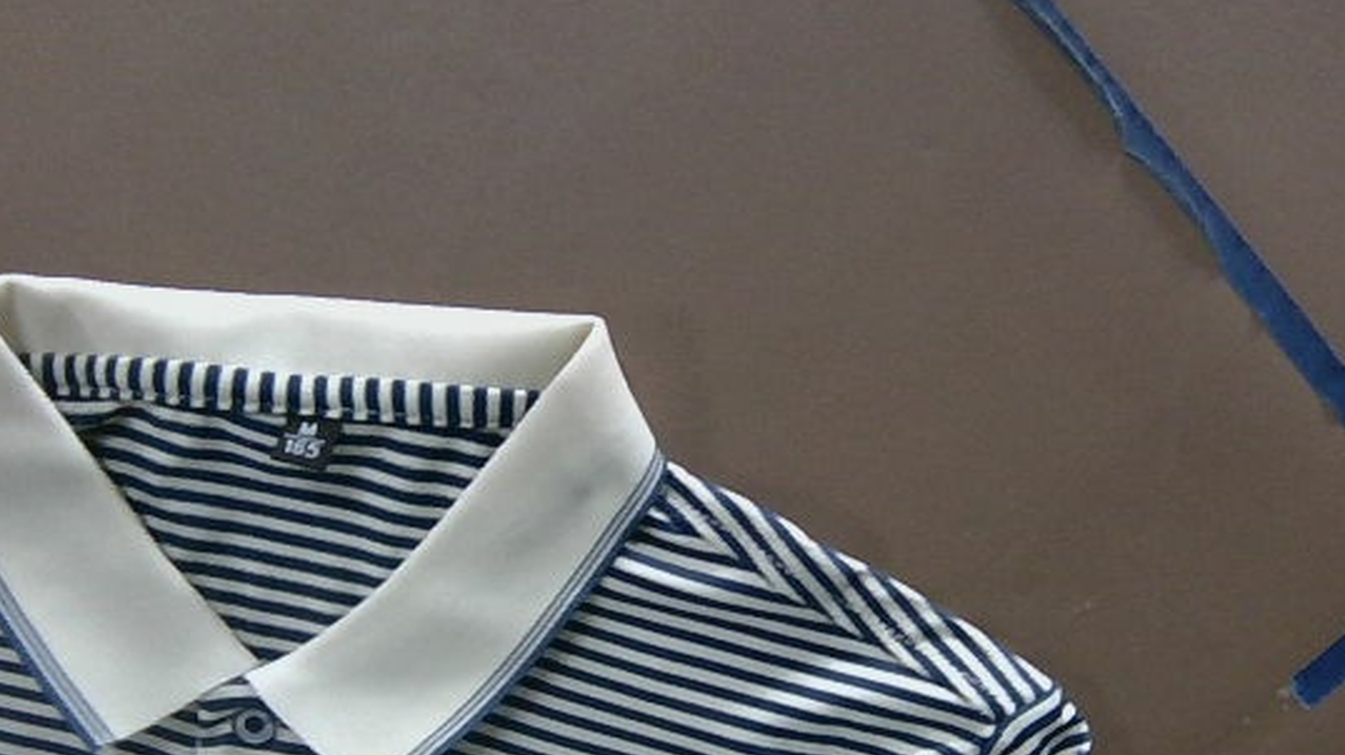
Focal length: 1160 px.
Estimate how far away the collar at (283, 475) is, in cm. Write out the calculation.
Actual size ≈ 10.1 cm
Opposite edges: (267, 700), (297, 296)
Size in the image = sqrt((297 - 267)^2 + (700 - 296)^2) = 405 px
Distance = focal length * actual size / size in the image = 1160 * 10.1 / 405 = 28.9 cm
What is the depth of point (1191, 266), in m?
0.301
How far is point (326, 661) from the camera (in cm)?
28.8
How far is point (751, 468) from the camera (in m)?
0.303
